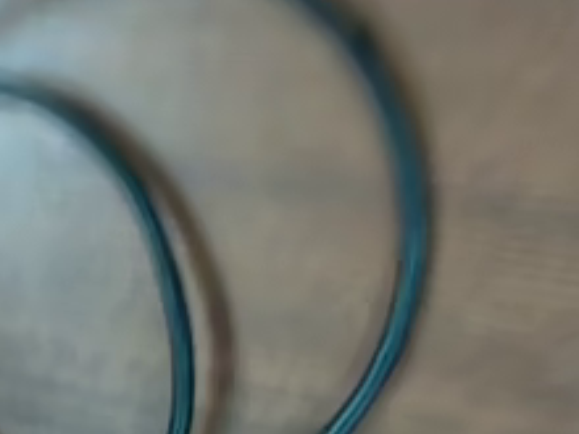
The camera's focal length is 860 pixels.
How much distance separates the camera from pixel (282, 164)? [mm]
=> 200
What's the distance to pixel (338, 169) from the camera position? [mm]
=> 197
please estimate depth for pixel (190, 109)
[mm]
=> 202
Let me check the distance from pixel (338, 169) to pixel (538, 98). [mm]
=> 43
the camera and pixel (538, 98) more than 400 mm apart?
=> No
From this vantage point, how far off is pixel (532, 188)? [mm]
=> 190
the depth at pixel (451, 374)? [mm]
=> 197
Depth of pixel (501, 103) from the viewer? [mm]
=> 190
